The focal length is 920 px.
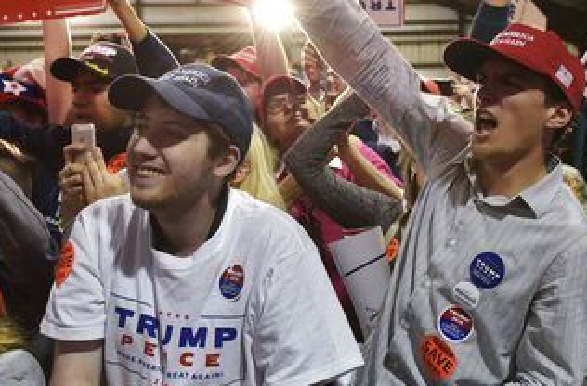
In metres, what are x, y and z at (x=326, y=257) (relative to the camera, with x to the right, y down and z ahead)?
(0.13, 0.25, 3.63)

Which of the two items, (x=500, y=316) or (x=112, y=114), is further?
(x=112, y=114)

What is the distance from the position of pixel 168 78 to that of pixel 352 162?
71.4 inches

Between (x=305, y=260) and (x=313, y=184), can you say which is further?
(x=313, y=184)

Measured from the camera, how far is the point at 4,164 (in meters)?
3.25

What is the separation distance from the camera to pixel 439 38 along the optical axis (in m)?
26.0

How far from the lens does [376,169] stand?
4037 millimetres

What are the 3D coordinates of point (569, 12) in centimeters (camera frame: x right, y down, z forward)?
(595, -392, 1910)

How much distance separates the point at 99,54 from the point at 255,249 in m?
2.37

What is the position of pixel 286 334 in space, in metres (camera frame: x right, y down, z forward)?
(-0.01, 0.31, 2.03)

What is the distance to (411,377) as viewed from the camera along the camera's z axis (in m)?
2.21

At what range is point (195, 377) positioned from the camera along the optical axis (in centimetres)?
208

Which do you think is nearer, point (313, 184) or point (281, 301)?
point (281, 301)

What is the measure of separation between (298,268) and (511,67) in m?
0.81

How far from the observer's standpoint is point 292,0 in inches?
97.4

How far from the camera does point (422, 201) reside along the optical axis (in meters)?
2.45

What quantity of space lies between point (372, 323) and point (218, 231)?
944 millimetres

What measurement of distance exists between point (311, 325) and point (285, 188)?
6.23ft

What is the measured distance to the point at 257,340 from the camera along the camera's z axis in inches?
81.2

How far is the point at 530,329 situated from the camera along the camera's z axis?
210cm

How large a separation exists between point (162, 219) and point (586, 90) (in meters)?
1.11
